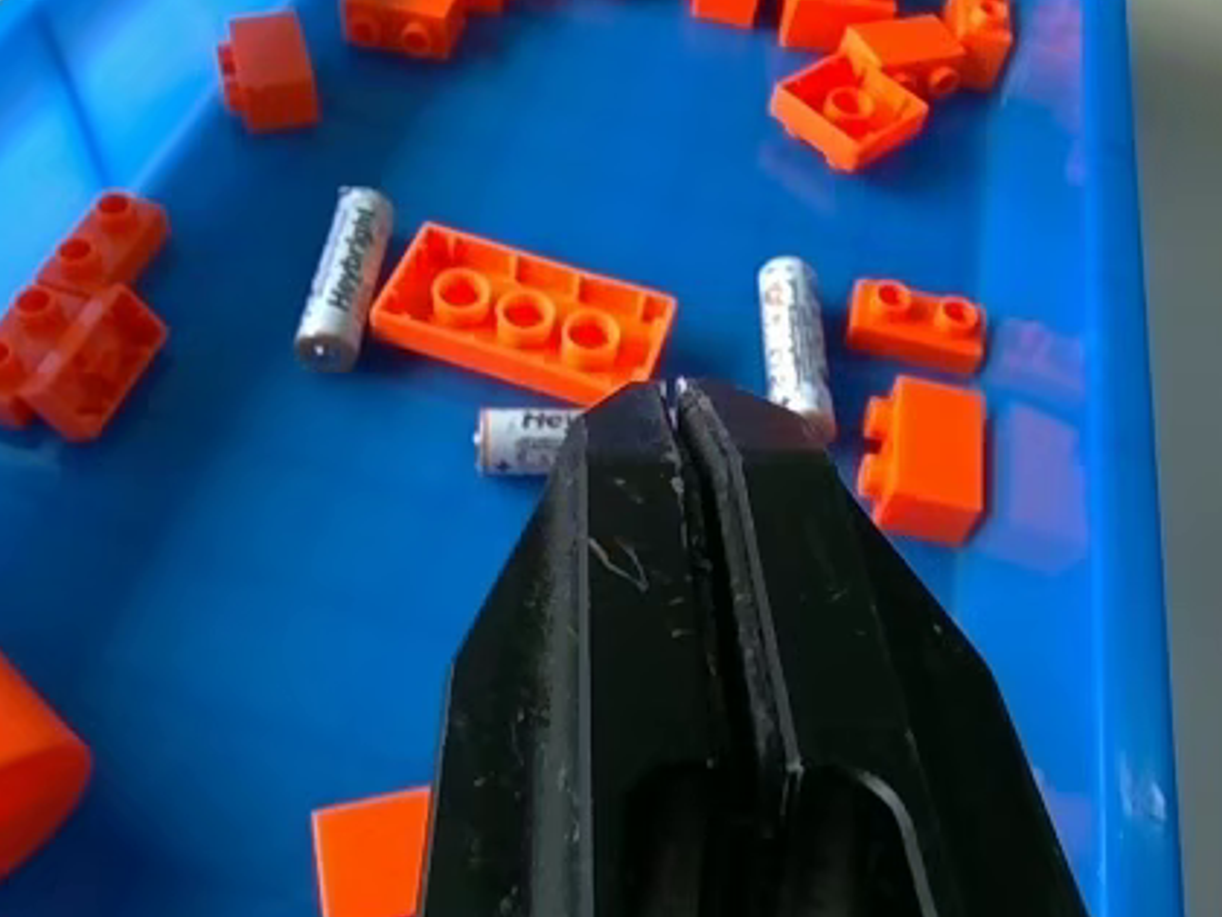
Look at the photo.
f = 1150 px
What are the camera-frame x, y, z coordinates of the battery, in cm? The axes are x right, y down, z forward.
(-4.5, -1.1, 24.1)
